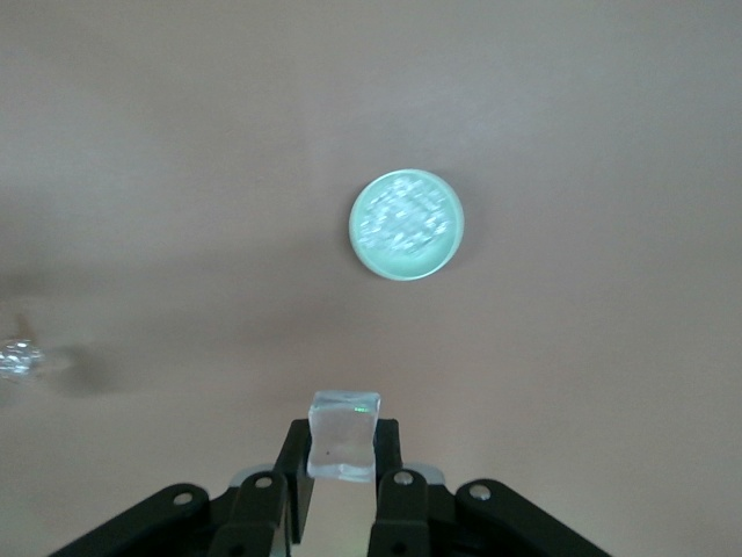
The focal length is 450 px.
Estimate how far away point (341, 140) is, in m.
0.572
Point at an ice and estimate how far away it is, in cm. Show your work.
Position in the image: (343, 417)
Opposite edges: (340, 478), (345, 391)
Span in the image = √((345 − 340)² + (478 − 391)²) = 87 px
Actual span ≈ 3.1 cm
Distance from the camera = focal length × actual span ÷ span in the image = 450 × 3.1 ÷ 87 = 16.0 cm
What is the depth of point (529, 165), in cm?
57.4
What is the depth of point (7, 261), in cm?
62.0
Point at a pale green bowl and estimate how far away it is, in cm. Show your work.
Position in the image: (406, 215)
Opposite edges: (349, 225), (463, 225)
Span in the image = 463 − 349 = 114 px
Actual span ≈ 13.9 cm
Distance from the camera = focal length × actual span ÷ span in the image = 450 × 13.9 ÷ 114 = 54.9 cm
